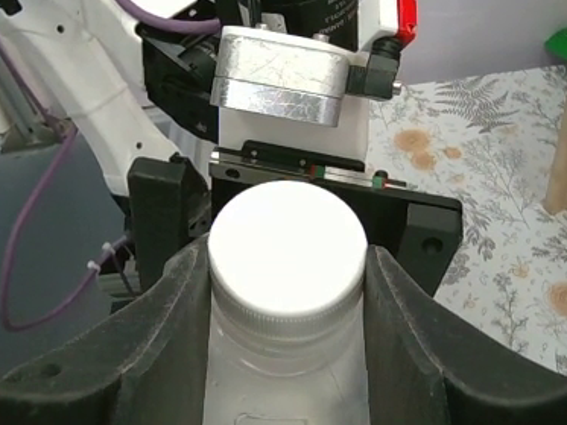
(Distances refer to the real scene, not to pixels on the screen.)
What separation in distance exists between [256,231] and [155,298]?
0.042 meters

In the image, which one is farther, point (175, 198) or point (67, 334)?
point (67, 334)

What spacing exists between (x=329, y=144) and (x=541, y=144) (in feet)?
1.877

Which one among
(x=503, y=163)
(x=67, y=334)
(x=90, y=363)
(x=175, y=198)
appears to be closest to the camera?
(x=90, y=363)

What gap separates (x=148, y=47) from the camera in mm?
343

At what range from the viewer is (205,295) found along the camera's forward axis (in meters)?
0.121

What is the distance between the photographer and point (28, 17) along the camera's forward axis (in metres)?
0.466

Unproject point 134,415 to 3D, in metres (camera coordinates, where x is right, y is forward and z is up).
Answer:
(-0.017, 0.069, -0.023)

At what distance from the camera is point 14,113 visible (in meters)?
0.863

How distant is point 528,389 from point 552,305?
1.939 feet

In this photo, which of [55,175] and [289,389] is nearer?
[289,389]

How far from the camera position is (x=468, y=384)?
6.6cm

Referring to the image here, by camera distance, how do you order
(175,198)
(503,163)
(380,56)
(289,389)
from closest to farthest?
(289,389) < (380,56) < (175,198) < (503,163)

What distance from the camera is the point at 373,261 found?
13.0 centimetres

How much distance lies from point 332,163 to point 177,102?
0.147 m

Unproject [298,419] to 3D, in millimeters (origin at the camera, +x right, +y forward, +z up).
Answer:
(4, 159, -54)

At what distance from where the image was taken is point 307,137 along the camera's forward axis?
233mm

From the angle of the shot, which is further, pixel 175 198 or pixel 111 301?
pixel 111 301

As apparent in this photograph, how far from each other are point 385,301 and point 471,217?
589 mm

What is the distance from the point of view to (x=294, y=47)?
18.5 centimetres

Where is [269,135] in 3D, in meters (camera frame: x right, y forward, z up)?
(-0.005, 0.235, 0.030)

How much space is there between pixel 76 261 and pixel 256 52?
1.929 feet

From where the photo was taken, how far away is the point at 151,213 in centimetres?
23.5
